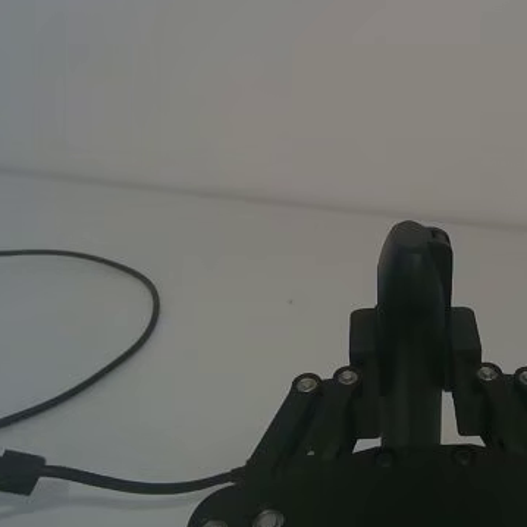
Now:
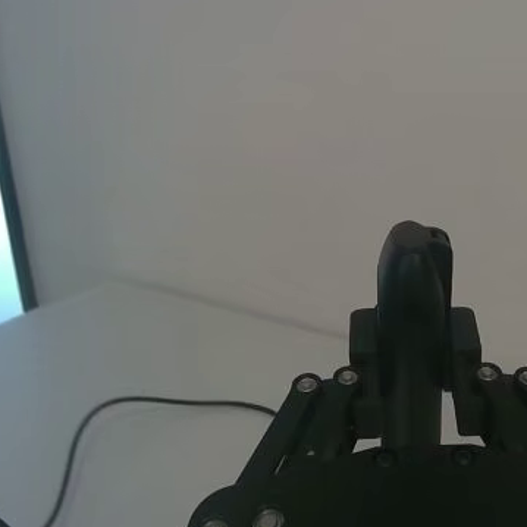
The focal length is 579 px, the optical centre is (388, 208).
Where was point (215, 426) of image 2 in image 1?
[48, 283]
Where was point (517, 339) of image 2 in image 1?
[378, 178]
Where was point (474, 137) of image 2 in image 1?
out of view
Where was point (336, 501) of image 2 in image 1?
on the gripper
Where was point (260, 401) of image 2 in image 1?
[102, 257]
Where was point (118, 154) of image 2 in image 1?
out of view
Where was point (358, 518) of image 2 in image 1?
on the gripper
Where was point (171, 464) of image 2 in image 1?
out of view
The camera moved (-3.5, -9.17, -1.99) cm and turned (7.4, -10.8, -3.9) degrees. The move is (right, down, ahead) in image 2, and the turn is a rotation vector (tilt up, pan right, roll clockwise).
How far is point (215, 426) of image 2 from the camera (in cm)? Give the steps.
Match in image 1: (48, 283)
Lens distortion: small
With the camera's turn undone = (48, 283) rotated by (-7.4, 10.8, 3.9) degrees = (170, 332)
Disparity in y = 332 - 426 = -94 px
Pixels from centre = 332 - 208 = 124 px
Depth = (focal length * move down - pixels from centre * move ahead) / disparity = (579 * (-9.17) - 124 * (-1.99)) / (-94) = (-5309.43 - (-246.76)) / (-94) = -5062.67 / (-94) = 53.9 cm
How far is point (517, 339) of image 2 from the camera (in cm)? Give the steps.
Match in image 1: (378, 178)
Lens distortion: small
With the camera's turn undone = (378, 178) rotated by (-7.4, 10.8, 3.9) degrees = (488, 256)
Disparity in y = 256 - 339 = -83 px
Pixels from centre = 256 - 208 = 48 px
Depth = (focal length * move down - pixels from centre * move ahead) / disparity = (579 * (-9.17) - 48 * (-1.99)) / (-83) = (-5309.43 - (-95.52)) / (-83) = -5213.91 / (-83) = 62.8 cm
